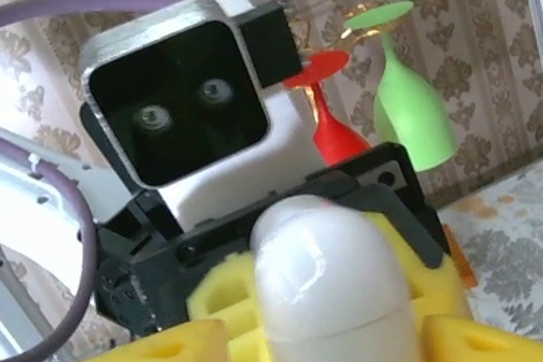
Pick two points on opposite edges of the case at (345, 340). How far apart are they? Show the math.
Actual size: about 2.1 cm
Opposite edges: (272, 354), (417, 327)
Size in the image = sqrt((417 - 272)^2 + (354 - 327)^2) = 147 px
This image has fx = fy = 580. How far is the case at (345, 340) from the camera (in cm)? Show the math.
Distance from the camera = focal length * actual size / size in the image = 580 * 2.1 / 147 = 8.3 cm
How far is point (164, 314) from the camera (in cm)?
14.8
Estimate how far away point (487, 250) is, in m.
0.74
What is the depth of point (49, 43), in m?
0.72
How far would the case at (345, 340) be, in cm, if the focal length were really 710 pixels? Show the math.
Distance from the camera = focal length * actual size / size in the image = 710 * 2.1 / 147 = 10.1 cm
